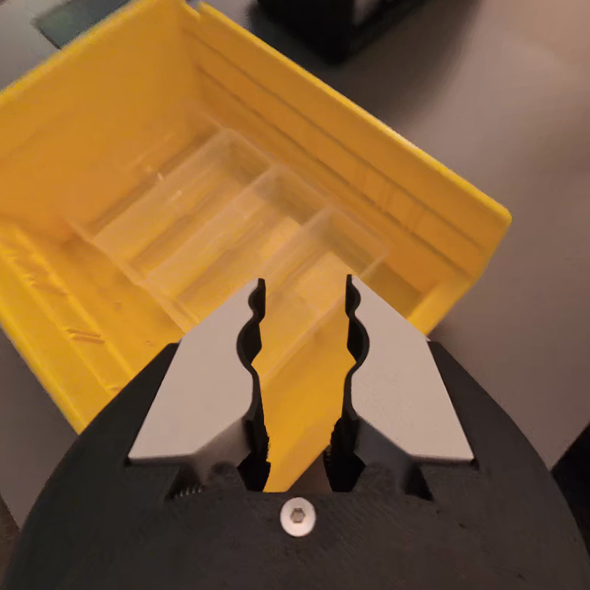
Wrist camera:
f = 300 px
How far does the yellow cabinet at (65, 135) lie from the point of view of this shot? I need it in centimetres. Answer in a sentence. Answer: In camera coordinates, the yellow cabinet at (65, 135) has a depth of 23.6 centimetres.
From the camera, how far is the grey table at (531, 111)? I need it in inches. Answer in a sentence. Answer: The grey table at (531, 111) has a depth from the camera of 11.2 inches.
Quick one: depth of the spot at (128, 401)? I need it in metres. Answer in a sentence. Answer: The spot at (128, 401) has a depth from the camera of 0.076 metres.
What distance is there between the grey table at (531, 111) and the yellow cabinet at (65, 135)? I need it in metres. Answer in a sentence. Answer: The real-world distance between the grey table at (531, 111) and the yellow cabinet at (65, 135) is approximately 0.400 metres.
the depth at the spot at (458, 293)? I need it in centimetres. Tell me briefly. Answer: The depth of the spot at (458, 293) is 18.8 centimetres.
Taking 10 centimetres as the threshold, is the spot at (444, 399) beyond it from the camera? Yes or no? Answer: No
